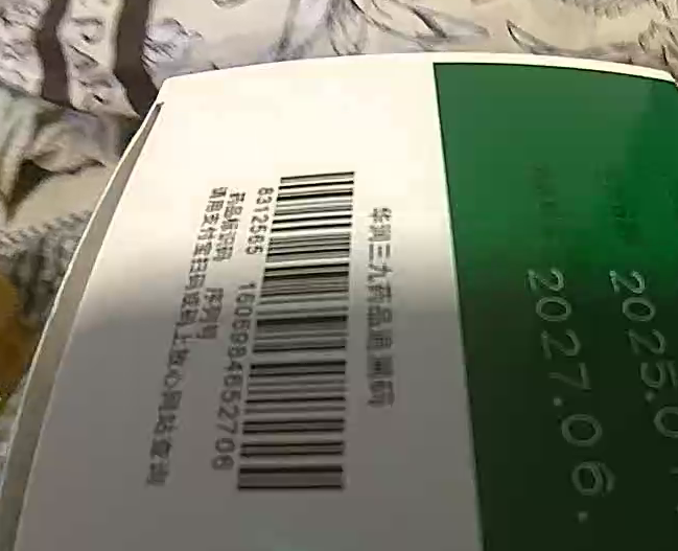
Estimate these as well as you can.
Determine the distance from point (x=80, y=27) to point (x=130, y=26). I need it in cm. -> 5.2
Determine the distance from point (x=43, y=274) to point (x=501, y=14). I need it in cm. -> 39.4
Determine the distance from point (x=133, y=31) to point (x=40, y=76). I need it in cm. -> 11.6
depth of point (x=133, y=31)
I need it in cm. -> 49.7
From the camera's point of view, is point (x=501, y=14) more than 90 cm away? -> no
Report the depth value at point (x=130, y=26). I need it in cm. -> 49.6
